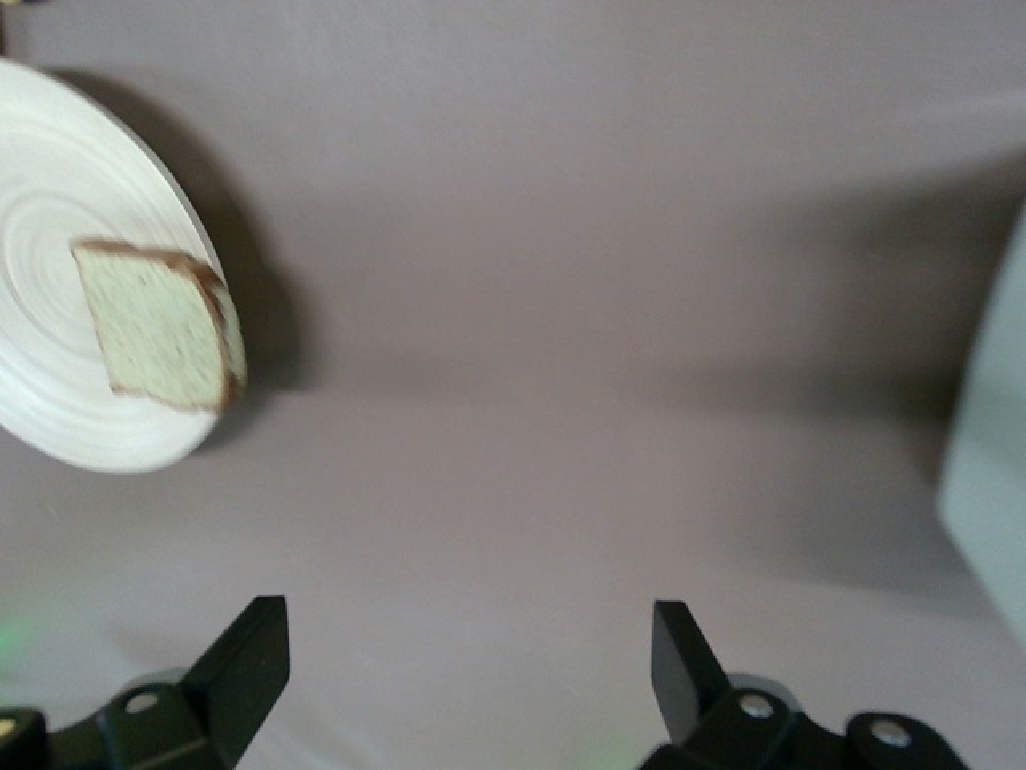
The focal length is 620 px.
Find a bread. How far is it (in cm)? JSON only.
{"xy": [165, 320], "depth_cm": 40.9}
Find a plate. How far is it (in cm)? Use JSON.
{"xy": [80, 177], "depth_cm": 41.5}
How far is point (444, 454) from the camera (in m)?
0.47
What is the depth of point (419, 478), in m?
0.48
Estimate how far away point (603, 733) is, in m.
0.56
